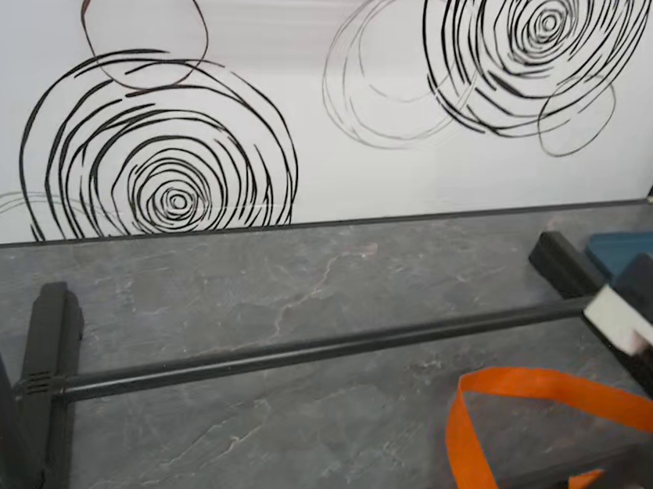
Q: What's the distance to the point at 34,337 from the camera position?
a. 439 mm b. 1293 mm c. 754 mm d. 2218 mm
A: a
Q: What's the distance to the point at 100,119 from the camera position?
a. 322 mm b. 102 mm c. 573 mm d. 181 mm
A: c
Q: What's the distance to the point at 101,205 from the camera position?
a. 622 mm b. 324 mm
A: a
Q: What's the distance to the point at 51,105 from the camera position?
a. 325 mm b. 552 mm
A: b
Q: What's the distance to the point at 396,459 from the camera position?
a. 434 mm b. 229 mm
A: a
Q: What's the distance to the point at 304,276 from the camera position?
a. 591 mm b. 123 mm c. 56 mm d. 270 mm
A: a
Q: What is the direct line distance between the point at 304,276 and the point at 100,119?
a. 193 mm b. 397 mm c. 277 mm d. 570 mm
A: c
Q: What's the depth of the point at 30,369 in this frame?
a. 415 mm b. 262 mm
A: a
